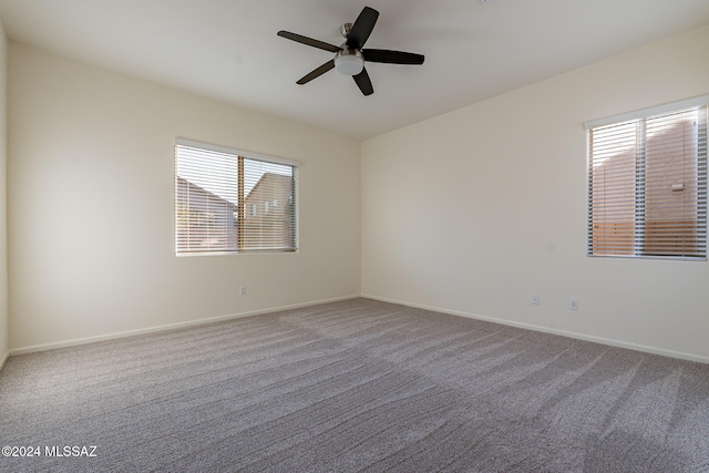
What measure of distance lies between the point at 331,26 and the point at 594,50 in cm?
251

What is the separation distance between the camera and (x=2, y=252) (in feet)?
9.00

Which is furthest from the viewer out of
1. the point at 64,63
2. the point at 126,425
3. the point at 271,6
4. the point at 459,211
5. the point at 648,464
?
the point at 459,211

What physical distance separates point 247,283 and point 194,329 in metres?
0.90

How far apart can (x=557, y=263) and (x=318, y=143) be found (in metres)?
3.81

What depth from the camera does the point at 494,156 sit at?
4.04m

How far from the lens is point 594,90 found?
3.25 metres

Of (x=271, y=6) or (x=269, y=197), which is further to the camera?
(x=269, y=197)

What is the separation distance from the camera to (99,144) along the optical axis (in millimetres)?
3307

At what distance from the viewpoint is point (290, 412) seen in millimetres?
1971

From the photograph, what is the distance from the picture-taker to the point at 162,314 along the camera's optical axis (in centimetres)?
369

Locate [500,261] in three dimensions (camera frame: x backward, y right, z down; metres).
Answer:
(-3.99, 1.85, 0.32)

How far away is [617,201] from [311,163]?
397 cm

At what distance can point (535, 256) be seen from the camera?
3.69 meters

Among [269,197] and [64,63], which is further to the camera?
[269,197]

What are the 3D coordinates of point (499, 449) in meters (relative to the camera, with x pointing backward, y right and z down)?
(-1.63, 0.75, 1.10)

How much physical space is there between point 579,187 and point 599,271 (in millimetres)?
899

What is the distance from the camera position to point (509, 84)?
3.70 meters

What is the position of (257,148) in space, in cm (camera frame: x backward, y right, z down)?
(-452, -139, -126)

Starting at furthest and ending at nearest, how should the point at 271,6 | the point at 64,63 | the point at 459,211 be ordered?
the point at 459,211, the point at 64,63, the point at 271,6

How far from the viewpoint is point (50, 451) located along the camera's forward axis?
1610mm

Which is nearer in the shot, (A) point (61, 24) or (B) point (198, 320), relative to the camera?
(A) point (61, 24)

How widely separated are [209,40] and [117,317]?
2981mm
